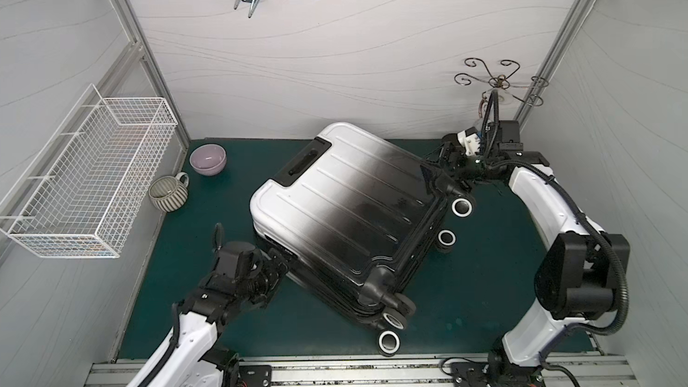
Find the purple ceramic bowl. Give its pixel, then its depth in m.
(207, 159), 1.142 m
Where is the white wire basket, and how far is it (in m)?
(81, 193), 0.696 m
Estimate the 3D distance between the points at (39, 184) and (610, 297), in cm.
94.9
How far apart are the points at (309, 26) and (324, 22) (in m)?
0.044
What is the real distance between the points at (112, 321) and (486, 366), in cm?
90.2
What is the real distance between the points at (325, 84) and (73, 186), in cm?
73.2
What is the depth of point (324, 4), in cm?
90.3
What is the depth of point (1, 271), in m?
0.539
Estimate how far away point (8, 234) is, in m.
0.545
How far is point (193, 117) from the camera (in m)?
1.150
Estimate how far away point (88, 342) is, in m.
0.756
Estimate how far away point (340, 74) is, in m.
1.091
